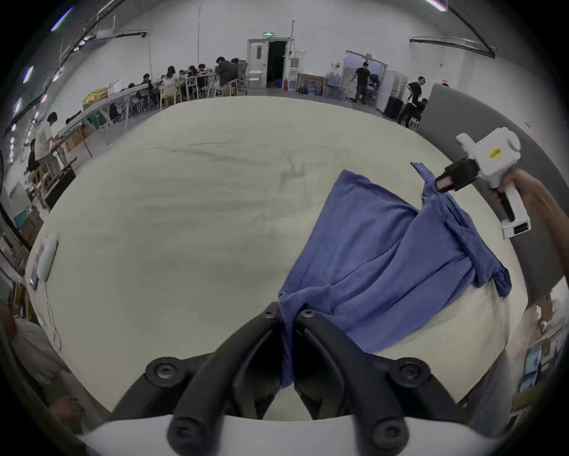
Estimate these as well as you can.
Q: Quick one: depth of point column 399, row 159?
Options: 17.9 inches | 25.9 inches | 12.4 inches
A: 17.9 inches
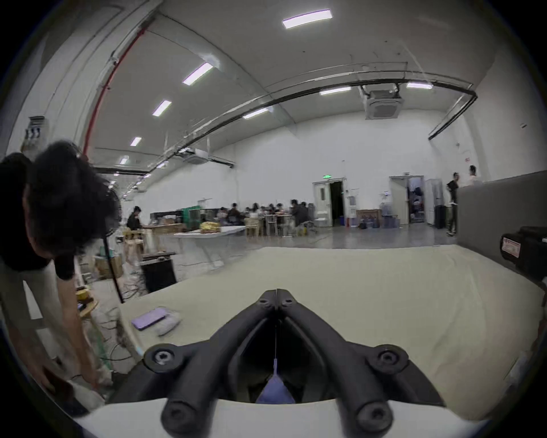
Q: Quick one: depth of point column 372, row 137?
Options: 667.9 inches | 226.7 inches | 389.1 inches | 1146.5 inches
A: 226.7 inches
